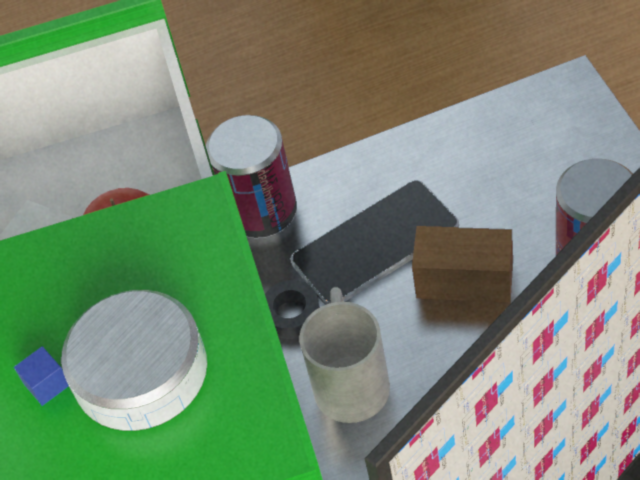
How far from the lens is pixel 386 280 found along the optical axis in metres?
1.35

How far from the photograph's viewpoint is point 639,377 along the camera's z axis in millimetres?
973

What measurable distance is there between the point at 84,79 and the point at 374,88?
1324 millimetres

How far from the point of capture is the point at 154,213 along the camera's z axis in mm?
947

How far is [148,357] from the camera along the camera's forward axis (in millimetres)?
837

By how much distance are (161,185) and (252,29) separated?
1.45 metres

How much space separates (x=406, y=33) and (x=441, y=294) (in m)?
1.23

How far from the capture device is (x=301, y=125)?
237.4 cm

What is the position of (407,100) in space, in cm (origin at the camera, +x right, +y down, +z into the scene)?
(14.9, -23.8, 237.5)

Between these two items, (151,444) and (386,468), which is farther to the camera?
(151,444)

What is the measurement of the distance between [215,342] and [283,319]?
43.4 centimetres

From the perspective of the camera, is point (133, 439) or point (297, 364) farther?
point (297, 364)

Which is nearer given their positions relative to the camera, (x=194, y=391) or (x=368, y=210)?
(x=194, y=391)

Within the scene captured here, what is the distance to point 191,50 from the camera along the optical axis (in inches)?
98.99

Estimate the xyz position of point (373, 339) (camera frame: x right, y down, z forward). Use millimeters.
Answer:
(48, 89, 1248)

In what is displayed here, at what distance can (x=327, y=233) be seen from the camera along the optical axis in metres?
1.38

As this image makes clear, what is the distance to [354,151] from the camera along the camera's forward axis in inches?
56.96
